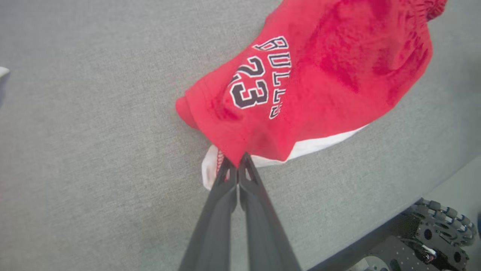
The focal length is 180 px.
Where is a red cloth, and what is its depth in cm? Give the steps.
Position in the image: (358, 41)
Opposite edges: (271, 13), (371, 121)
Apparent size = √((371 - 271)² + (121 - 13)²) = 147 px
Real size ≈ 14.5 cm
Depth = focal length × real size / apparent size = 180 × 14.5 / 147 = 17.8 cm
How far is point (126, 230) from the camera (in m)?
0.15
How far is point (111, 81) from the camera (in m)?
0.17
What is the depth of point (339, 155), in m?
0.19
